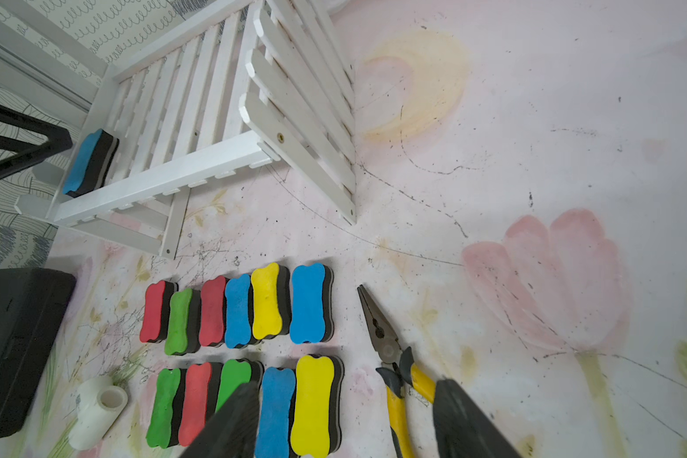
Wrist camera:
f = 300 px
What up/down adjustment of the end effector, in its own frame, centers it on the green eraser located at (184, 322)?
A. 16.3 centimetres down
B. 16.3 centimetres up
A
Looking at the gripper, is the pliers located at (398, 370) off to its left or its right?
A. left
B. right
B
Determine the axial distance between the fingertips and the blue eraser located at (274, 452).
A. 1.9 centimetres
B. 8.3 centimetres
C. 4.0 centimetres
B
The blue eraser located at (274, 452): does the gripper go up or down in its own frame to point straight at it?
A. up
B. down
B
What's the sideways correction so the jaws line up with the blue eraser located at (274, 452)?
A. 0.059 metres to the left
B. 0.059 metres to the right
A
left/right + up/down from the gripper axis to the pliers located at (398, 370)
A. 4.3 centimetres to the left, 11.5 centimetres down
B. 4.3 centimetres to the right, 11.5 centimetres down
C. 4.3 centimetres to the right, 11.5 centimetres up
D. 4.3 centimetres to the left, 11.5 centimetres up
B
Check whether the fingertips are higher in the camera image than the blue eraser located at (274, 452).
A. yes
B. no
A
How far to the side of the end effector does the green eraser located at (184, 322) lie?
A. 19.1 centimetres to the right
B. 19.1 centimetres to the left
B
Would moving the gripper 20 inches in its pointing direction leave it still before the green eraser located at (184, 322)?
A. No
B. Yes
A
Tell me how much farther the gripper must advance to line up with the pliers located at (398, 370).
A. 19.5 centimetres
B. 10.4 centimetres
B
